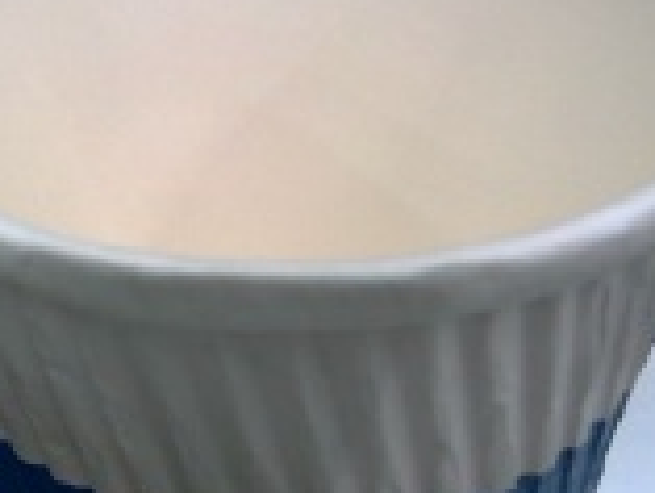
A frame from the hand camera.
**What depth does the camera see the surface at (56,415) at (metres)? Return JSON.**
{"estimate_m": 0.062}

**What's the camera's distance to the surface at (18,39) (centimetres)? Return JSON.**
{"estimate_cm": 9.4}

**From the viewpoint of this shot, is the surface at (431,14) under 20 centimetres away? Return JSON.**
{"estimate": true}

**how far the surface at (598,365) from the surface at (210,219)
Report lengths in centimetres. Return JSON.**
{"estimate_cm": 6.5}

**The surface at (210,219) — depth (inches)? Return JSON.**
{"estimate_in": 4.8}

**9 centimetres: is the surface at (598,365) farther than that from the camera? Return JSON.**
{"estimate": false}

